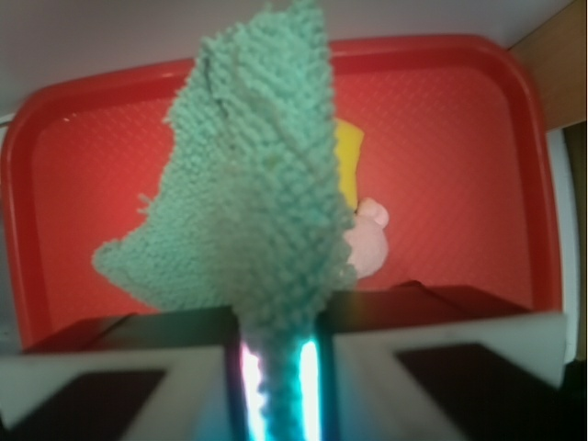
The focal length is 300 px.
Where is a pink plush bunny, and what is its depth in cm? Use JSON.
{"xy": [368, 243], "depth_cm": 19.1}
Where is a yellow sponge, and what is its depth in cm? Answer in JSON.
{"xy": [350, 137], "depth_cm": 18.9}
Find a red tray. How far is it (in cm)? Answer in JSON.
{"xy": [446, 110], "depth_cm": 22.3}
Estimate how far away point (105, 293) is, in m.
0.22
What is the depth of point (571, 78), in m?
0.18
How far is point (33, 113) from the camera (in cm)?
20.4
